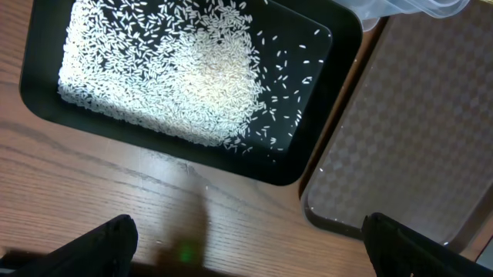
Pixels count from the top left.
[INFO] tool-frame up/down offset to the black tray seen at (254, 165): down: 8.8 cm
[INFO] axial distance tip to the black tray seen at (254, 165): 18.4 cm
